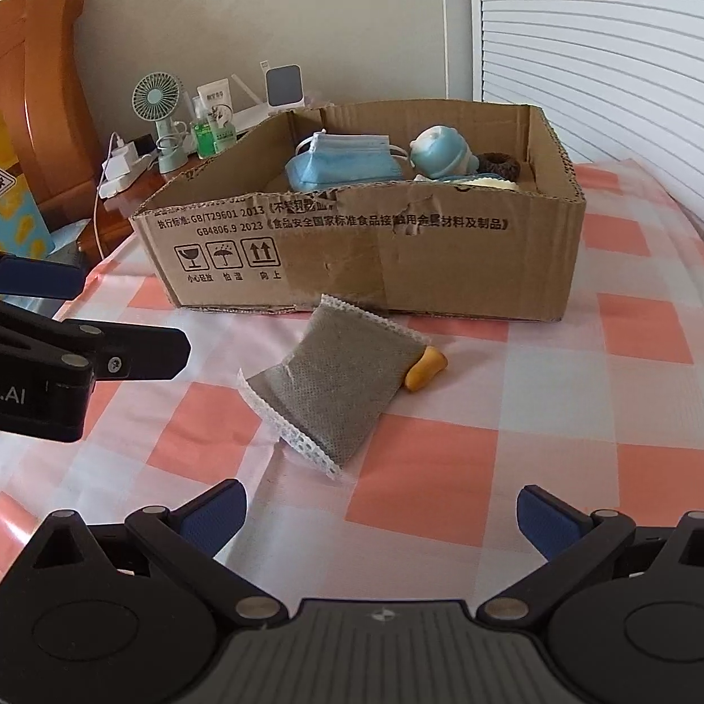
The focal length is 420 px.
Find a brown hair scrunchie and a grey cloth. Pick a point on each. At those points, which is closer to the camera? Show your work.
Brown hair scrunchie: at (499, 164), depth ≈ 30.1 cm
Grey cloth: at (329, 391), depth ≈ 18.4 cm
Compare the depths: 18.4 < 30.1
Answer: grey cloth
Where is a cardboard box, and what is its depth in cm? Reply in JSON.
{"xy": [402, 246], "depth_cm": 19.3}
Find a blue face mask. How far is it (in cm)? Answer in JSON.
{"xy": [335, 159], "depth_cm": 26.9}
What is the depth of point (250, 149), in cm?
31.0
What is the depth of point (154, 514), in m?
0.090
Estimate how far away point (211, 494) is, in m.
0.117
